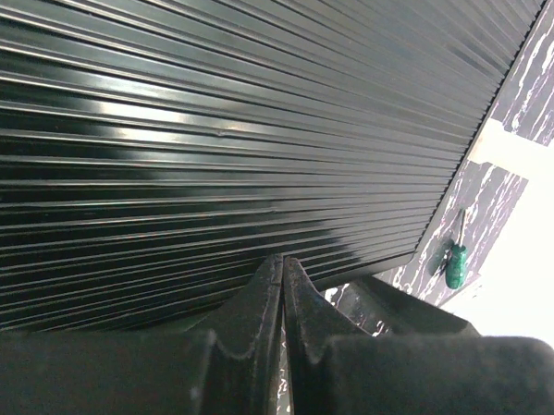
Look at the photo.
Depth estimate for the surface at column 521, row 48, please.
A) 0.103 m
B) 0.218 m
B
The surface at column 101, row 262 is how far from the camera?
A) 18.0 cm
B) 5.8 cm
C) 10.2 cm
C
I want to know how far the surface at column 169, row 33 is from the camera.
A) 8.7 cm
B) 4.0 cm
A
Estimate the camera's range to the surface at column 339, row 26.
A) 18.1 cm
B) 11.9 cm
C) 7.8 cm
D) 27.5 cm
B
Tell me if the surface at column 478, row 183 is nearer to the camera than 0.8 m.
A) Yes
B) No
A
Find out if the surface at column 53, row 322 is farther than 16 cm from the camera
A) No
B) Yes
A
